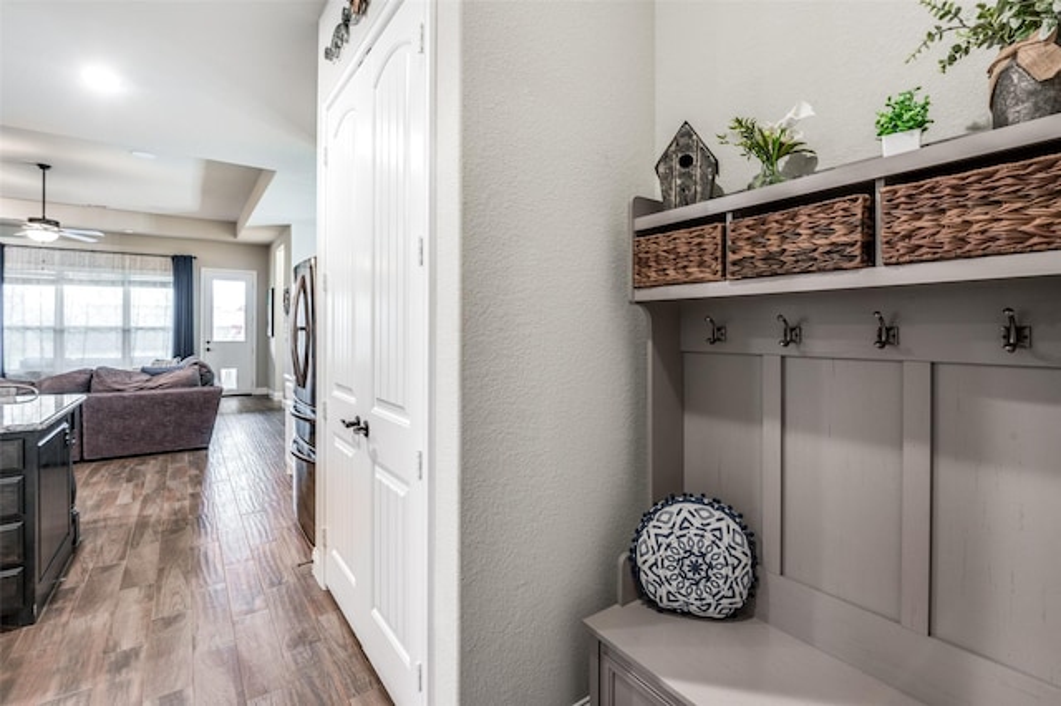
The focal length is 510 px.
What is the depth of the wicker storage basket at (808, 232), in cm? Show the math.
Edge pixels: (725, 244), (873, 230)
Actual size ≈ 32.1 cm
Apparent size = √((873 - 725)² + (244 - 230)²) = 149 px
Depth = focal length · actual size / apparent size = 510 · 32.1 / 149 = 109.9 cm
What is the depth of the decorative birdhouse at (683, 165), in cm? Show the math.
Edge pixels: (686, 120), (686, 205)
Actual size ≈ 23.8 cm
Apparent size = 205 - 120 = 85 px
Depth = focal length · actual size / apparent size = 510 · 23.8 / 85 = 142.8 cm
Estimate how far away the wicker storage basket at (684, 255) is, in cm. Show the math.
Edge pixels: (631, 258), (724, 250)
Actual size ≈ 25.2 cm
Apparent size = √((724 - 631)² + (258 - 250)²) = 93 px
Depth = focal length · actual size / apparent size = 510 · 25.2 / 93 = 138.2 cm
